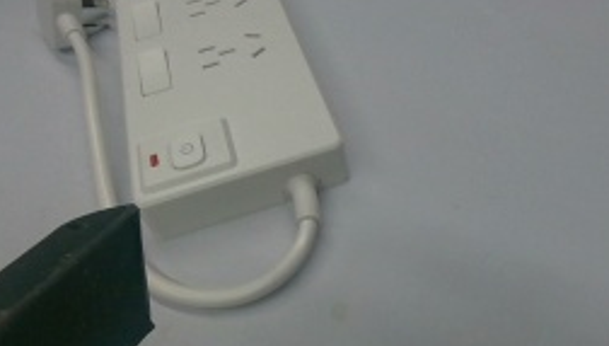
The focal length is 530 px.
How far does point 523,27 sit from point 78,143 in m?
0.235

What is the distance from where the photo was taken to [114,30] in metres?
0.326

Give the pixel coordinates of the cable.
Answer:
(230, 296)

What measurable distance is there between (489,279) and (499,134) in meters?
0.072

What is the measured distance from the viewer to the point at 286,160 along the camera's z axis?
0.684ft

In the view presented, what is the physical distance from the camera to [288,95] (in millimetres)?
230

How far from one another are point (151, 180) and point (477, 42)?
6.93 inches

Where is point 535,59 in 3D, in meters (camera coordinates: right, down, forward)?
(0.115, -0.057, 0.255)

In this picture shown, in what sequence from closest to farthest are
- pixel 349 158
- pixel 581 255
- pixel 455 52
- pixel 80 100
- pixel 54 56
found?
pixel 581 255, pixel 349 158, pixel 455 52, pixel 80 100, pixel 54 56

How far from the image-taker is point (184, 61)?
0.843ft

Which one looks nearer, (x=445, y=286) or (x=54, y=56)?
(x=445, y=286)

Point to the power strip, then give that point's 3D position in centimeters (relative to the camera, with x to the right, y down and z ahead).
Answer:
(221,71), at (-3.8, -4.7, 24.7)

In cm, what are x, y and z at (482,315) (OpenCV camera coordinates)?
(6.3, 5.1, 18.0)

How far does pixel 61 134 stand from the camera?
0.275m

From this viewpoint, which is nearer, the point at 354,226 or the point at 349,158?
the point at 354,226

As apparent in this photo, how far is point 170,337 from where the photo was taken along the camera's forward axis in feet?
0.640

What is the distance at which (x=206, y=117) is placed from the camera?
229 mm

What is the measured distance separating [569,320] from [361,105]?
0.132 m

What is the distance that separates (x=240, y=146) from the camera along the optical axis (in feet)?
0.706
